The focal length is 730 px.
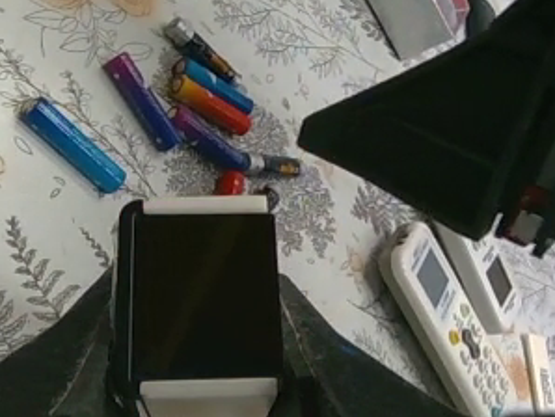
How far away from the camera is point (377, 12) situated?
1.610ft

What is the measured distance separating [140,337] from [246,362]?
0.048ft

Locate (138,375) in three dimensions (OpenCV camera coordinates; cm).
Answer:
(-1.9, 2.2, 9.6)

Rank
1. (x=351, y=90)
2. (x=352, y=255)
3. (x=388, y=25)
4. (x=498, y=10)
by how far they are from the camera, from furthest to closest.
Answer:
(x=498, y=10) → (x=388, y=25) → (x=351, y=90) → (x=352, y=255)

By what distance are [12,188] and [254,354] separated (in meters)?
0.166

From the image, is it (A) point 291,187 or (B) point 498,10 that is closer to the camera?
(A) point 291,187

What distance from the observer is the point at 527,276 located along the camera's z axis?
579mm

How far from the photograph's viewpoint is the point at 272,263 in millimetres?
104

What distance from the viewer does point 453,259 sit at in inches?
18.19

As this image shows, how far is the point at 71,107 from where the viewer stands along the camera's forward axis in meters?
0.268

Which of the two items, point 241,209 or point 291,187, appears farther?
point 291,187

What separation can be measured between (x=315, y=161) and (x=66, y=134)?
167 mm

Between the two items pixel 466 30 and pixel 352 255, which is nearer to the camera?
pixel 352 255

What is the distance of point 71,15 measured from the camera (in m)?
0.280

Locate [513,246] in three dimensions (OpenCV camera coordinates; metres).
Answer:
(0.177, 0.029, 0.572)

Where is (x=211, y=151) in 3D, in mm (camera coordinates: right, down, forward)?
(-29, -25, 315)

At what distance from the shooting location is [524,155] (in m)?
0.230

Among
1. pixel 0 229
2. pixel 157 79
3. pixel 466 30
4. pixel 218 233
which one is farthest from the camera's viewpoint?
pixel 466 30

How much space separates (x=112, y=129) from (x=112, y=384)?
0.197m

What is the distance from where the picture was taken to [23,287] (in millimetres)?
231

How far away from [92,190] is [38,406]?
19.4 centimetres

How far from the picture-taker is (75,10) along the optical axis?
0.283 metres
